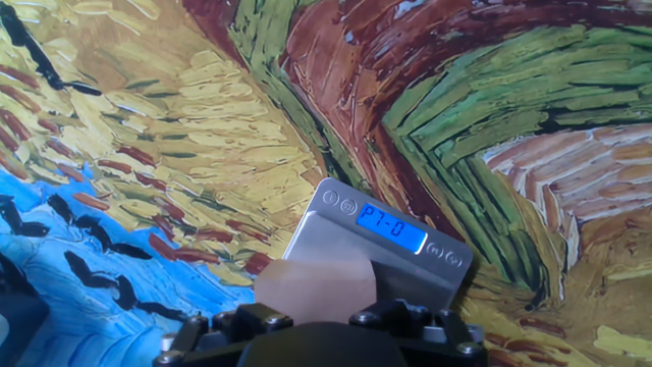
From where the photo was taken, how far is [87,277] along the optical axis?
0.302 meters

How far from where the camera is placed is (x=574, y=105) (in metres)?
0.288

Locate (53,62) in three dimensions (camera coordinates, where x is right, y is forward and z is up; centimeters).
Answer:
(-18.1, 30.3, 7.6)

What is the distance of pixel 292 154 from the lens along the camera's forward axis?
29.6 cm

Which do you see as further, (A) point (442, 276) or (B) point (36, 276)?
(B) point (36, 276)

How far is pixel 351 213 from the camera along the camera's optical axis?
0.283 meters

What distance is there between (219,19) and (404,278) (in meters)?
0.202

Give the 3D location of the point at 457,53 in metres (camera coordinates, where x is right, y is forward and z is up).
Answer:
(0.081, 0.291, 0.079)

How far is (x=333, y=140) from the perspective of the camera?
11.61 inches

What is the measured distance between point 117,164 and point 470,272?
237mm

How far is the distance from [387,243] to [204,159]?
12.9cm

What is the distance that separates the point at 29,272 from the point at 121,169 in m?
0.092

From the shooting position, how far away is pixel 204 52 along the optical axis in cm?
29.9

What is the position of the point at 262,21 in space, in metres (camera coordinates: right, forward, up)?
(-0.043, 0.297, 0.101)

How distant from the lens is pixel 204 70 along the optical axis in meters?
0.299

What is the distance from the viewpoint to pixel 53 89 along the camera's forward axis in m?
0.304

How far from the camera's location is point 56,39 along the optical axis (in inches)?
11.95

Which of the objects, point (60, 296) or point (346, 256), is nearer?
point (346, 256)

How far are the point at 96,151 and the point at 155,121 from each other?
44 millimetres

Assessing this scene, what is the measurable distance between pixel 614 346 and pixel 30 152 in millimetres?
392
